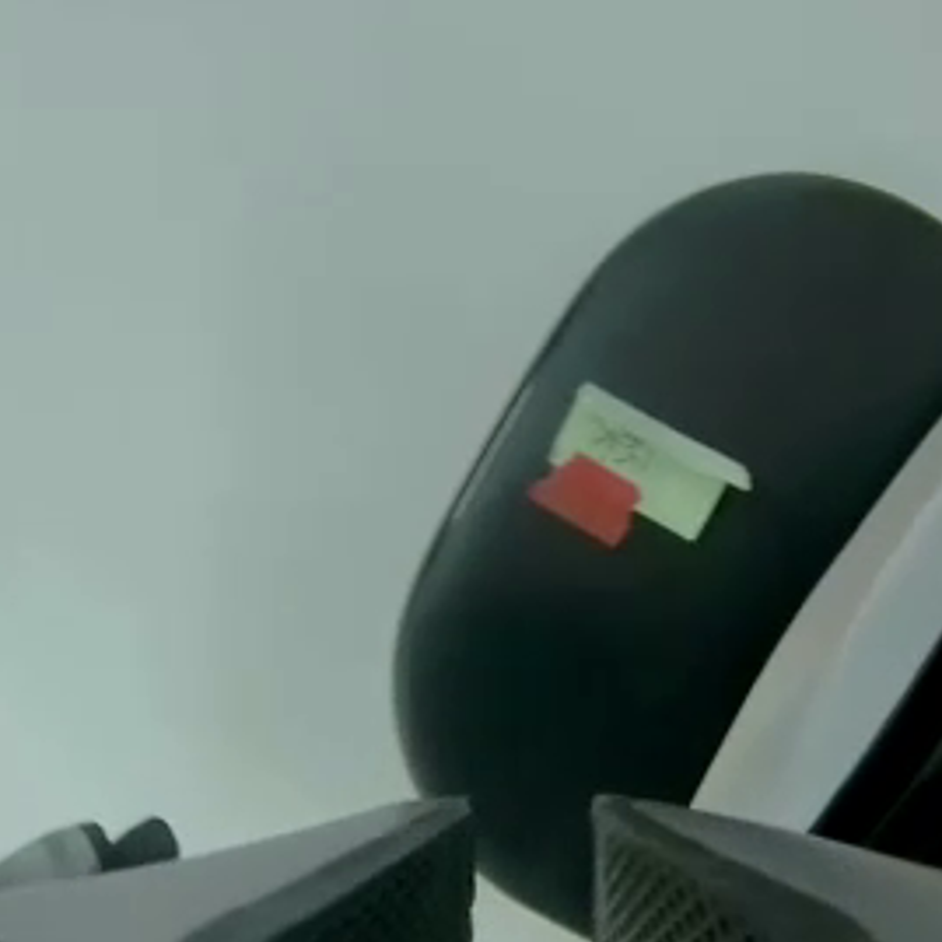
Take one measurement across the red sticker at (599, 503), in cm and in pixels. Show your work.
Real size ≈ 4.7 cm
Edges: (551, 474), (632, 523)
Size in pixels = √((632 − 551)² + (523 − 474)²) = 95 px
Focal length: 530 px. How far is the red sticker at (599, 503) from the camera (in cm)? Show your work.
Distance = focal length × real size / size in pixels = 530 × 4.7 / 95 = 26.2 cm
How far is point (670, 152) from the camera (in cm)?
25.2
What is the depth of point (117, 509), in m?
0.39
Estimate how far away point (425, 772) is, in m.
0.29
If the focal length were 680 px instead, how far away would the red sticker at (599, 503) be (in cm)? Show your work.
Distance = focal length × real size / size in pixels = 680 × 4.7 / 95 = 33.6 cm
